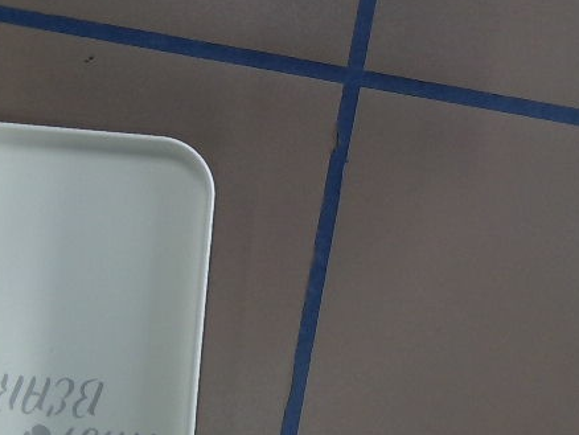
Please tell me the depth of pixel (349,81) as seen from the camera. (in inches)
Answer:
14.9 in
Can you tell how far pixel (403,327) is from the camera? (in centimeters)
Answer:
37.6 cm
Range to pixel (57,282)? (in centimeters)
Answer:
36.9 cm
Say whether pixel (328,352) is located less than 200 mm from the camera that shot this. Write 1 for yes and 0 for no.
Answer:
0
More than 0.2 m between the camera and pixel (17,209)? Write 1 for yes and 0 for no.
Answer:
1
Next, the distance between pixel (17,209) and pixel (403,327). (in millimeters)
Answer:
246 mm
